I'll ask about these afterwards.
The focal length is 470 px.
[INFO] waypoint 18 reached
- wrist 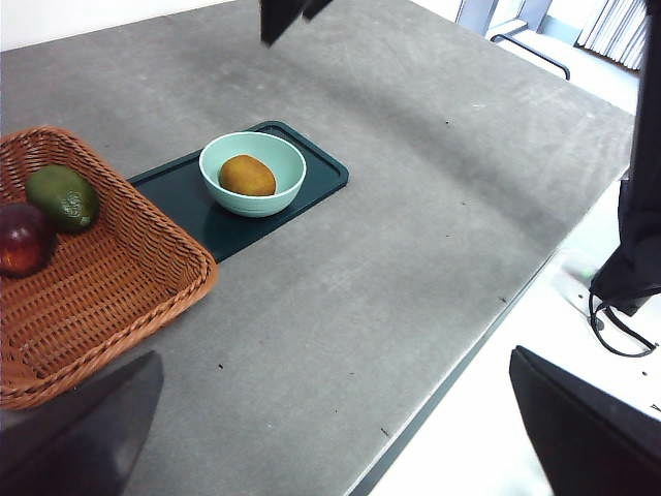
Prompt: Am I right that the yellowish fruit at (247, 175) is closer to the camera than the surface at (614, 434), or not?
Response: nope

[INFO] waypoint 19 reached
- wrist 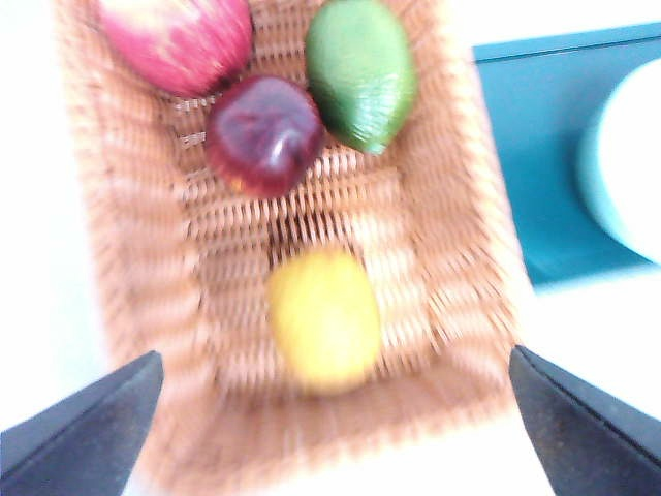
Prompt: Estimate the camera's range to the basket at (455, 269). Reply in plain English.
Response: The camera is separated from the basket at (455, 269) by 25.0 cm.

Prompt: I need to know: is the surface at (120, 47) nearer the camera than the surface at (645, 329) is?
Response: yep

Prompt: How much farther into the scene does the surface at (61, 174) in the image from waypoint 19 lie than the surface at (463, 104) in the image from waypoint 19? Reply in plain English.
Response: The distance from the camera to the surface at (61, 174) in the image from waypoint 19 exceeds that to the surface at (463, 104) in the image from waypoint 19 by 4.4 cm.

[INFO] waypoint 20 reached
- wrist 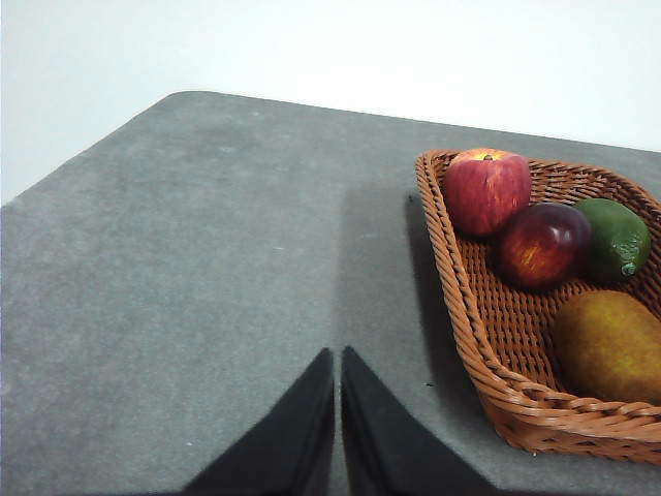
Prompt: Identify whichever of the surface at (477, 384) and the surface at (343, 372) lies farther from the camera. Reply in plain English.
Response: As for the surface at (477, 384) and the surface at (343, 372), the farther away is the surface at (343, 372).

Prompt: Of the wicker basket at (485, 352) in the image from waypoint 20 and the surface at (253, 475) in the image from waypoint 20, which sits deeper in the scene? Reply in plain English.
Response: Seen from the camera, of the wicker basket at (485, 352) in the image from waypoint 20 and the surface at (253, 475) in the image from waypoint 20 the further one is the wicker basket at (485, 352) in the image from waypoint 20.

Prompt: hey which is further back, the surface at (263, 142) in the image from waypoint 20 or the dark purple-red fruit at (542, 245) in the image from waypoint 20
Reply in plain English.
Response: Between the surface at (263, 142) in the image from waypoint 20 and the dark purple-red fruit at (542, 245) in the image from waypoint 20, the more distant from the lens is the surface at (263, 142) in the image from waypoint 20.

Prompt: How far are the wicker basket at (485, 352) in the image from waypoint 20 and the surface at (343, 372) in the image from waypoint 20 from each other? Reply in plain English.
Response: Measured point to point, the wicker basket at (485, 352) in the image from waypoint 20 and the surface at (343, 372) in the image from waypoint 20 are 8.7 cm apart.

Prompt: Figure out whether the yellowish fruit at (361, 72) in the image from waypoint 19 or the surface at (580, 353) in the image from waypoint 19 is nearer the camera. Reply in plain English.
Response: Depth-wise, of the surface at (580, 353) in the image from waypoint 19 and the yellowish fruit at (361, 72) in the image from waypoint 19, the nearer is the yellowish fruit at (361, 72) in the image from waypoint 19.

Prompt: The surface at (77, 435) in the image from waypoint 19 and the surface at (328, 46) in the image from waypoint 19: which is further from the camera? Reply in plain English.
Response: Between the surface at (77, 435) in the image from waypoint 19 and the surface at (328, 46) in the image from waypoint 19, the greater distance from the camera belongs to the surface at (328, 46) in the image from waypoint 19.

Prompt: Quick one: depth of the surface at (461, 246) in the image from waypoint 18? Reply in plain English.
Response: Relative to the camera, the surface at (461, 246) in the image from waypoint 18 sits at a depth of 58.6 cm.

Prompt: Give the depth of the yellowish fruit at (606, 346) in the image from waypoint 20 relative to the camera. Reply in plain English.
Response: The depth of the yellowish fruit at (606, 346) in the image from waypoint 20 is 24.4 cm.

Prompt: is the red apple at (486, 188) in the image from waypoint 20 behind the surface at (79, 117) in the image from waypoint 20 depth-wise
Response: nope

